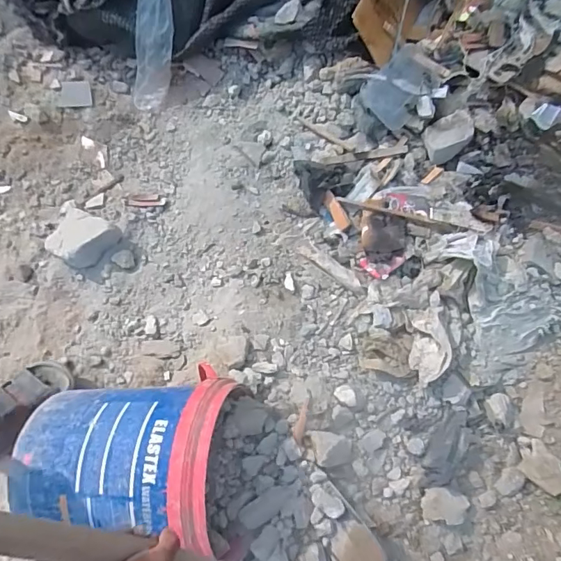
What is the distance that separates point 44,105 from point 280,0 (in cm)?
71.6

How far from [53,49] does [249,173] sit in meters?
0.691

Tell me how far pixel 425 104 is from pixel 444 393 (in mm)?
634

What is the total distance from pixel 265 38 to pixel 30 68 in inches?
27.19

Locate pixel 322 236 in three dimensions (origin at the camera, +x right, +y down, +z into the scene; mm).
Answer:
(99, -103, 1082)

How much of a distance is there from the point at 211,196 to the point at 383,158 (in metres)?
0.430

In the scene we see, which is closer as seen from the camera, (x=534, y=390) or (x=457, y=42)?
(x=534, y=390)

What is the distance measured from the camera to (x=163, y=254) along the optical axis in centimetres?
117.1

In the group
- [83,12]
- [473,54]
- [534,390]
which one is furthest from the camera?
[83,12]

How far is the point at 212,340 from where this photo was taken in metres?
1.022

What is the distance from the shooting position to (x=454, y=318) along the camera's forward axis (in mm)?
971

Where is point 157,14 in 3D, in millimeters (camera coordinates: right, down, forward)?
(-315, -683, 1185)

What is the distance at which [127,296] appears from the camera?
1147mm

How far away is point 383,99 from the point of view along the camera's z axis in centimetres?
105.0

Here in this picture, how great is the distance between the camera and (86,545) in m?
0.471

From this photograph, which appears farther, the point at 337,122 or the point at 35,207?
the point at 35,207

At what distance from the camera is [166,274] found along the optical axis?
1.155 meters

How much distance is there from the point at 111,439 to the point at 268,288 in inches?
18.12

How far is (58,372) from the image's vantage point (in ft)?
3.466

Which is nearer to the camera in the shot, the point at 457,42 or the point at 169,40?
the point at 457,42

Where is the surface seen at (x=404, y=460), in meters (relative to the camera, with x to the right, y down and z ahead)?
(0.246, 0.358, 0.921)

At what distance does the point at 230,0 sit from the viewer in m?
1.240

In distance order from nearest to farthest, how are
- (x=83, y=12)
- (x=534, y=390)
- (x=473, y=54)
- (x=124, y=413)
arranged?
1. (x=124, y=413)
2. (x=534, y=390)
3. (x=473, y=54)
4. (x=83, y=12)
